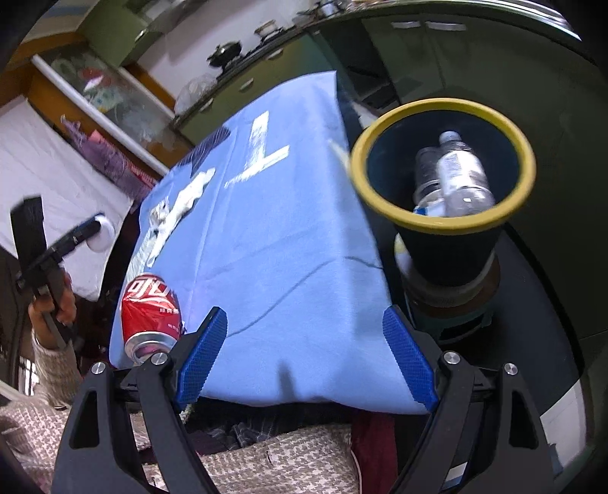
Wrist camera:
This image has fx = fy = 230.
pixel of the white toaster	no white toaster in view
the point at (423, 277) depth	39.3 centimetres
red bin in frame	no
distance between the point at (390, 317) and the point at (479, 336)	72.5 centimetres
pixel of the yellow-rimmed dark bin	(443, 224)
